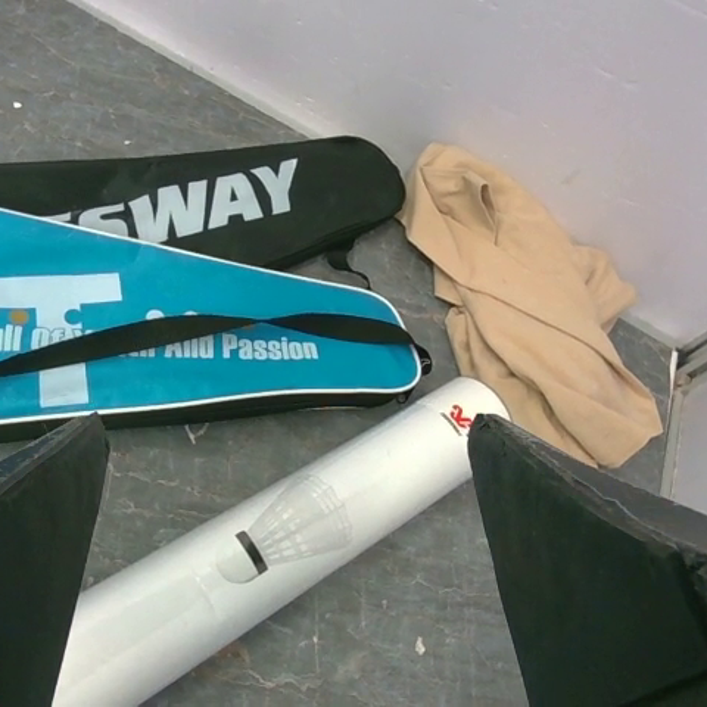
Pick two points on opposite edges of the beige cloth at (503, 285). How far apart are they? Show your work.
True size ≈ 30.0 cm
Opposite edges: (406, 197), (662, 430)
Apparent size = √((662 − 406)² + (430 − 197)²) = 346 px
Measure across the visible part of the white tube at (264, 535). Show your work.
True size ≈ 6.1 cm
Opposite edges: (243, 503), (302, 592)
Apparent size = √((302 − 243)² + (592 − 503)²) = 107 px
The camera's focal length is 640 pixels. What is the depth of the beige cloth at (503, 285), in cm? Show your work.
Depth = focal length × true size / apparent size = 640 × 30.0 / 346 = 55.5 cm
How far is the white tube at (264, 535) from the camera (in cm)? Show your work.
Depth = focal length × true size / apparent size = 640 × 6.1 / 107 = 36.5 cm
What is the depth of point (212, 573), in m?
0.342
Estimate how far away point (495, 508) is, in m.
0.132
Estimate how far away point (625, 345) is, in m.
0.611
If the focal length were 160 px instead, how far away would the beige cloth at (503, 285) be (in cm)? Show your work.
Depth = focal length × true size / apparent size = 160 × 30.0 / 346 = 13.9 cm
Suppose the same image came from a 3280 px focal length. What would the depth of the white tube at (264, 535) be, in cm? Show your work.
Depth = focal length × true size / apparent size = 3280 × 6.1 / 107 = 187.0 cm
